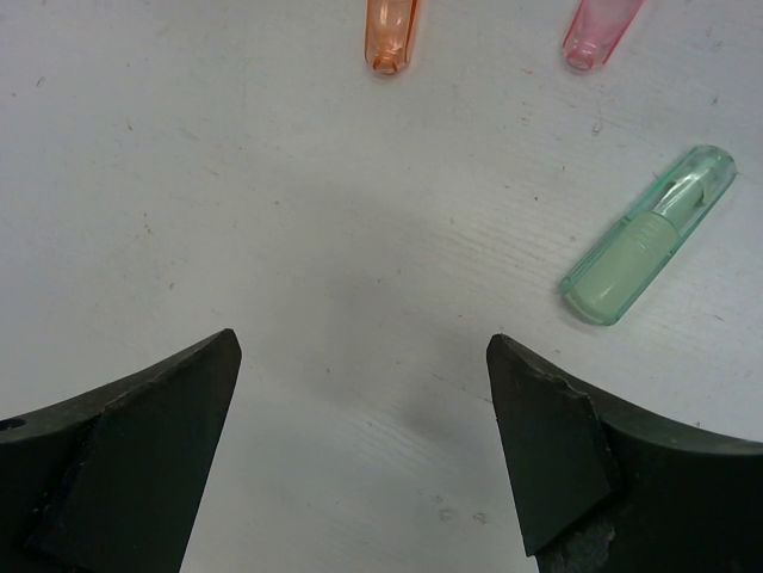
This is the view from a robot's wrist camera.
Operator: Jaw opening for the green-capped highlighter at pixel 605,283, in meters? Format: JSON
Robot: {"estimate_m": 0.024}
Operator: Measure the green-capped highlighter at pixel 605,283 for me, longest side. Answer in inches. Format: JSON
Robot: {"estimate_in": 3.4}
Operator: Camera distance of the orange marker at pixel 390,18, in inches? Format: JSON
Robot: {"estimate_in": 8.3}
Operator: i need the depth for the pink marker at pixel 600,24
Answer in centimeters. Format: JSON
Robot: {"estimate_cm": 19.6}
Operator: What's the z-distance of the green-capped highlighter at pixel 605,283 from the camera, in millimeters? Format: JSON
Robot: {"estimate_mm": 190}
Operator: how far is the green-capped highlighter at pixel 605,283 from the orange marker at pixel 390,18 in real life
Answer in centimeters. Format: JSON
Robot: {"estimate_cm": 15.1}
